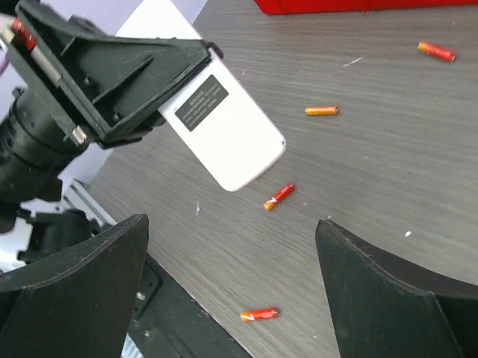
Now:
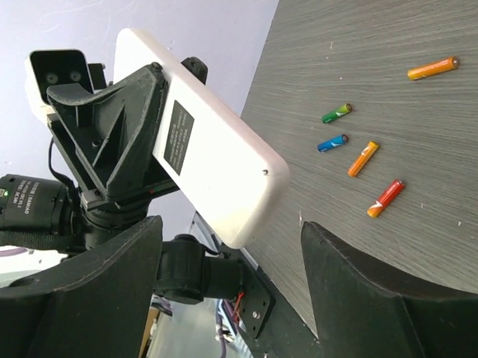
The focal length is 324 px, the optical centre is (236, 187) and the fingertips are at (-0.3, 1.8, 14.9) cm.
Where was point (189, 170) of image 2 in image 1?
[203, 130]
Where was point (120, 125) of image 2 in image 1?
[137, 75]
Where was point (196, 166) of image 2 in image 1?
[213, 129]
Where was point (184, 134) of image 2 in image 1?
[211, 102]
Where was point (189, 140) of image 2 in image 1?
[215, 107]
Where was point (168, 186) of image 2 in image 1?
[138, 136]
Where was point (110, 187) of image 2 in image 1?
[118, 127]
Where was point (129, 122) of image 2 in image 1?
[151, 75]
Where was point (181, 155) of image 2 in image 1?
[200, 117]
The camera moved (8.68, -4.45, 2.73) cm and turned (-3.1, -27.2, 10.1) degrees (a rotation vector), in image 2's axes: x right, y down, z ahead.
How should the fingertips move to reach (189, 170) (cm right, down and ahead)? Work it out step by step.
Match in image 1: (203, 130)
Lens distortion: small
Corrected for the turn = (203, 130) rotated by (3.1, 27.2, -10.1) degrees = (350, 100)
Shift in x = 350 − 189 = 161 px
Pixels from centre = 350 − 236 = 114 px
Depth = (focal length × move right − pixels from centre × move ahead) / shift = (324 × 8.68 − 114 × 2.73) / 161 = (2812.32 − 311.22) / 161 = 2501.1 / 161 = 15.5 cm
Right of the camera = (x − centre x) × depth / focal length = (189 − 236) × 15.5 / 324 = -2.2 cm
Down from the camera = (y − centre y) × depth / focal length = (170 − 187) × 15.5 / 324 = -0.8 cm
Offset = (right, down, depth) − fingertips = (-2.2, -0.8, 15.5) − (-0.3, 1.8, 14.9) = (-1.9, -2.6, 0.6) cm
Would closing now pinch that exact spot? no
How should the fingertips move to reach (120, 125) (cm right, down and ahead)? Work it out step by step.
Match in image 1: (137, 75)
Lens distortion: small
Corrected for the turn = (137, 75) rotated by (3.1, 27.2, -10.1) degrees = (274, 65)
Shift in x = 274 − 120 = 154 px
Pixels from centre = 274 − 236 = 38 px
Depth = (focal length × move right − pixels from centre × move ahead) / shift = (324 × 8.68 − 38 × 2.73) / 154 = (2812.32 − 103.74) / 154 = 2708.58 / 154 = 17.6 cm
Right of the camera = (x − centre x) × depth / focal length = (120 − 236) × 17.6 / 324 = -6.3 cm
Down from the camera = (y − centre y) × depth / focal length = (125 − 187) × 17.6 / 324 = -3.4 cm
Offset = (right, down, depth) − fingertips = (-6.3, -3.4, 17.6) − (-0.3, 1.8, 14.9) = (-6.0, -5.2, 2.7) cm
Would closing now pinch that exact spot? no
